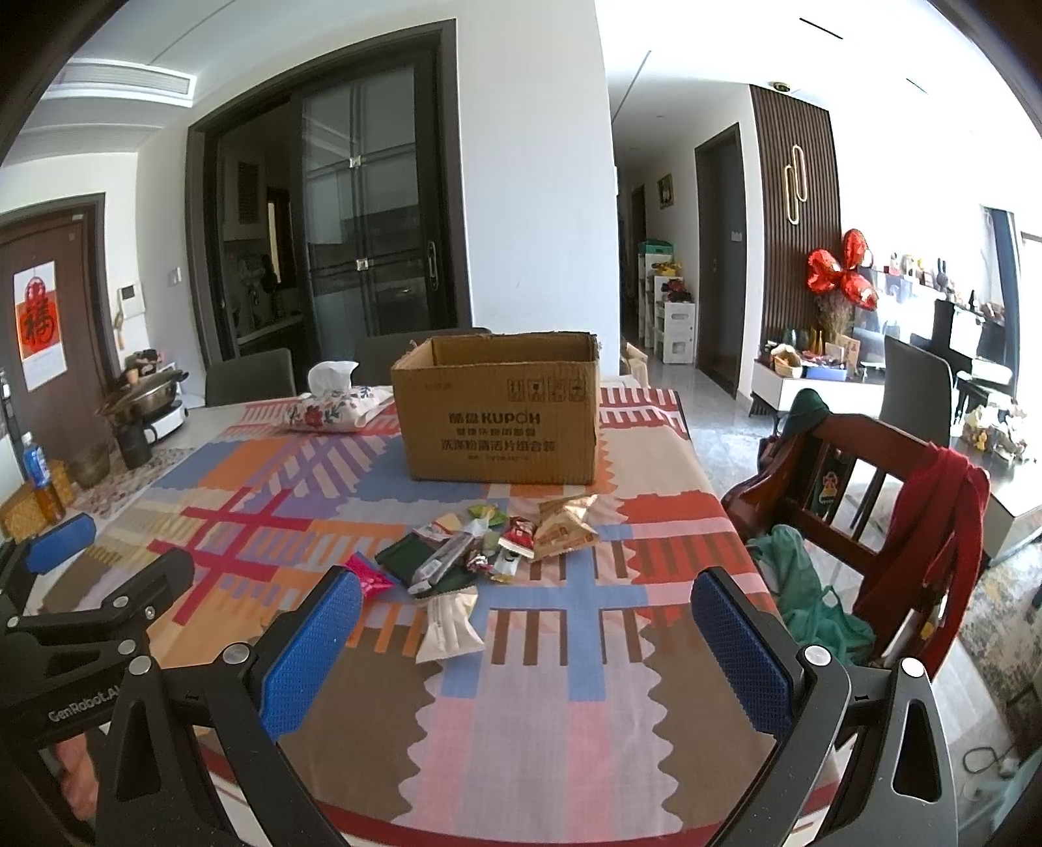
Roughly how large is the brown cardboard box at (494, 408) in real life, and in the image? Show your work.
Physical size ≈ 22.9 cm
Opposite edges: (397, 408), (597, 408)
Size in the image = 597 - 397 = 200 px
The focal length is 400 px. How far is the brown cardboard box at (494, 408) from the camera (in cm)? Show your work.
Distance from the camera = focal length × physical size / size in the image = 400 × 22.9 / 200 = 45.8 cm
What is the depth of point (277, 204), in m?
2.734
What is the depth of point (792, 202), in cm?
174.5
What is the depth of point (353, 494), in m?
0.480
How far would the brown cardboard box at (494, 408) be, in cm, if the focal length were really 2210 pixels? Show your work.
Distance from the camera = focal length × physical size / size in the image = 2210 × 22.9 / 200 = 253.0 cm
